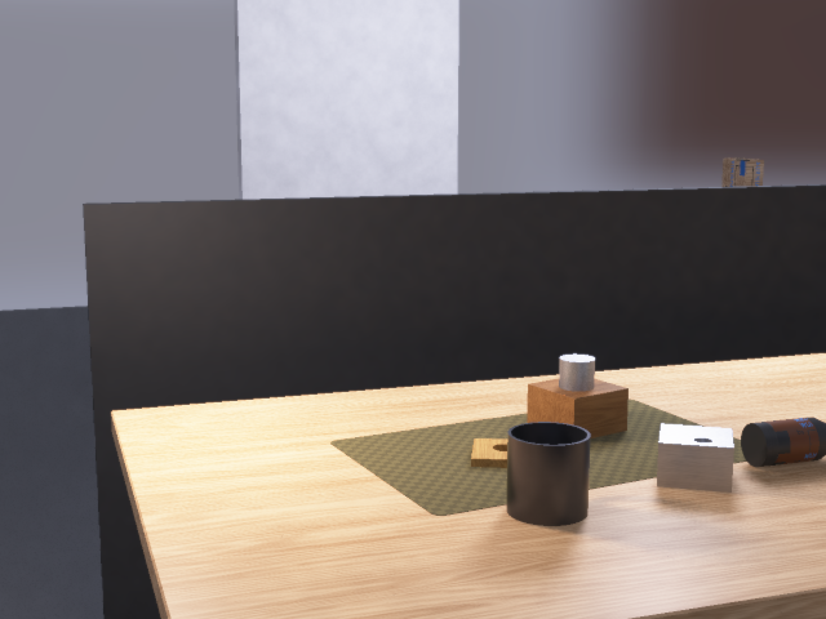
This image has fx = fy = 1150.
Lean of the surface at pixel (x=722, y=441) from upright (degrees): 89 degrees
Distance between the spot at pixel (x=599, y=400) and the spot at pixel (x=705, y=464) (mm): 203 millimetres
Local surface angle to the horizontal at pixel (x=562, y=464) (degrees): 90 degrees
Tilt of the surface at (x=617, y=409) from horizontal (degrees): 90 degrees
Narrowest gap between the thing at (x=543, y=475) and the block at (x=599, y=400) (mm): 162 millimetres
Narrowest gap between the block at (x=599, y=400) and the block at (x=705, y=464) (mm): 116 millimetres
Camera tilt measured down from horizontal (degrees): 11 degrees
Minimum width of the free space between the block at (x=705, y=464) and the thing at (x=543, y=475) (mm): 78 millimetres
